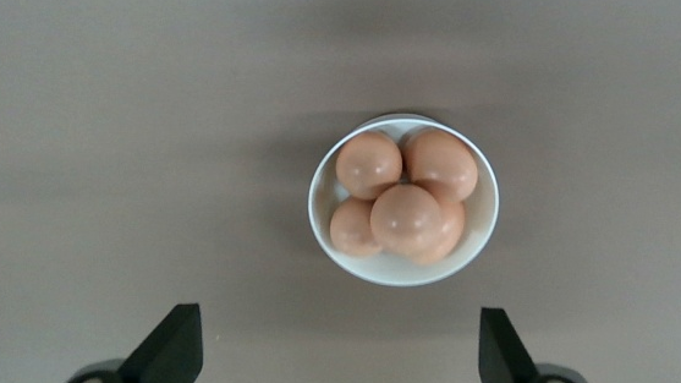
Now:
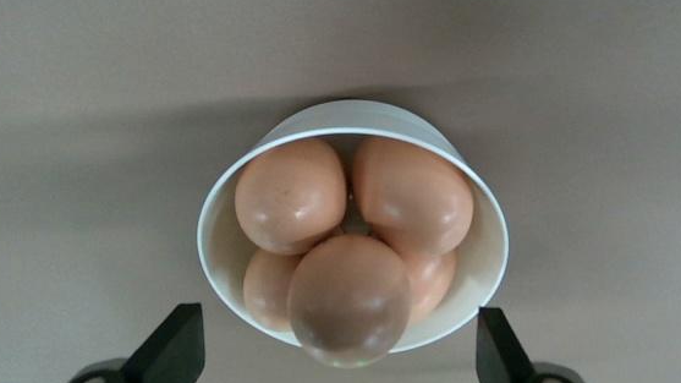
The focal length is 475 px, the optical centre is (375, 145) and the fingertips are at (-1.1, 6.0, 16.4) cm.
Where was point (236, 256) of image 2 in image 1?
[325, 212]
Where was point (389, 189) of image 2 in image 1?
[429, 159]
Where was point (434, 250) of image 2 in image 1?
[455, 196]
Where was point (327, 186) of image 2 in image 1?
[393, 157]
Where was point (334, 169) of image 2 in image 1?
[396, 150]
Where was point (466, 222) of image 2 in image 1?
[474, 181]
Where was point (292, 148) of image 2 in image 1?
[373, 134]
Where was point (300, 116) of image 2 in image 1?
[375, 119]
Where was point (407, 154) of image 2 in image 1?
[441, 140]
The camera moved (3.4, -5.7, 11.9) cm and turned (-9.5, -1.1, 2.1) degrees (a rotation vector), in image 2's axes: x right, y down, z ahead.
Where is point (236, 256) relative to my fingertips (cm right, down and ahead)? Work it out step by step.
Same point in image 1: (325, 212)
Lens distortion: small
With the camera's turn undone = (325, 212) rotated by (9.5, 1.1, -2.1) degrees = (336, 134)
Parallax in y = 134 - 256 = -122 px
Pixels from centre = 134 - 145 = -11 px
Depth = (focal length * move down - pixels from centre * move ahead) / parallax = (475 * (-5.7) - (-11) * 11.9) / (-122) = (-2707.5 - (-130.9)) / (-122) = -2576.6 / (-122) = 21.1 cm
Right of the camera = (x - centre x) * depth / focal length = (236 - 375) * 21.1 / 475 = -6.2 cm
Down from the camera = (y - centre y) * depth / focal length = (256 - 145) * 21.1 / 475 = 4.9 cm
From the fingertips = (right, down, depth) - fingertips = (-6.2, 4.9, 21.1) - (-1.1, 6.0, 16.4) = (-5.1, -1.1, 4.7) cm
Would the fingertips close on that exact spot? no
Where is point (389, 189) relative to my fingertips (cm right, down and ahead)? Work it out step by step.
Same point in image 1: (429, 159)
Lens distortion: small
With the camera's turn undone = (429, 159) rotated by (9.5, 1.1, -2.1) degrees = (438, 78)
Parallax in y = 78 - 189 = -111 px
Pixels from centre = 78 - 145 = -67 px
Depth = (focal length * move down - pixels from centre * move ahead) / parallax = (475 * (-5.7) - (-67) * 11.9) / (-111) = (-2707.5 - (-797.3)) / (-111) = -1910.2 / (-111) = 17.2 cm
Right of the camera = (x - centre x) * depth / focal length = (389 - 375) * 17.2 / 475 = 0.5 cm
Down from the camera = (y - centre y) * depth / focal length = (189 - 145) * 17.2 / 475 = 1.6 cm
From the fingertips = (right, down, depth) - fingertips = (0.5, 1.6, 17.2) - (-1.1, 6.0, 16.4) = (1.6, -4.4, 0.8) cm
Would the fingertips close on that exact spot? no
